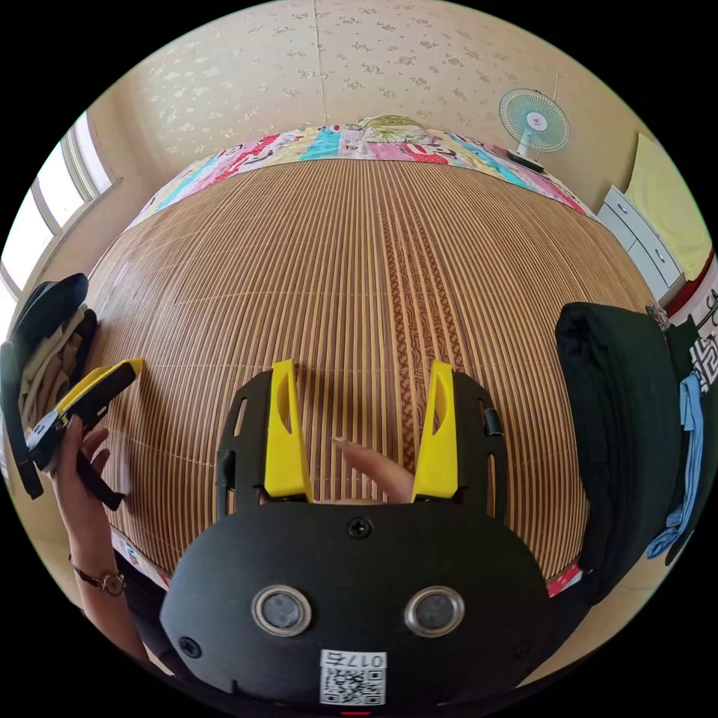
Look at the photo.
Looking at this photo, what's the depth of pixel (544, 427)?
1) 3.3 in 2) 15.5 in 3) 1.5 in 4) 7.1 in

4)

